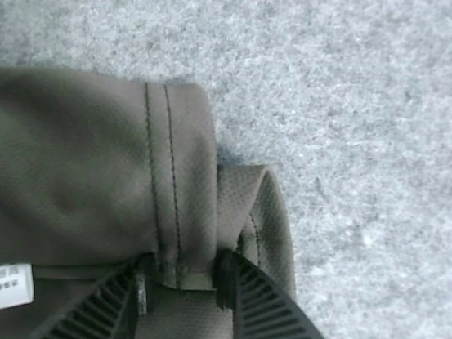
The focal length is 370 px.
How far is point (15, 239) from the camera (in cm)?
11.5
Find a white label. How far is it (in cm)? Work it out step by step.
Location: (5, 286)
Edge pixels: (4, 265), (7, 307)
Span in the image = √((7 - 4)² + (307 - 265)²) = 42 px
Real span ≈ 1.3 cm
Distance from the camera = focal length × real span / span in the image = 370 × 1.3 / 42 = 11.5 cm
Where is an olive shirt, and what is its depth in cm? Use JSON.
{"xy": [54, 188], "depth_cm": 11.3}
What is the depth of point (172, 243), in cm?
11.5
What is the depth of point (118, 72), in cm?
13.6
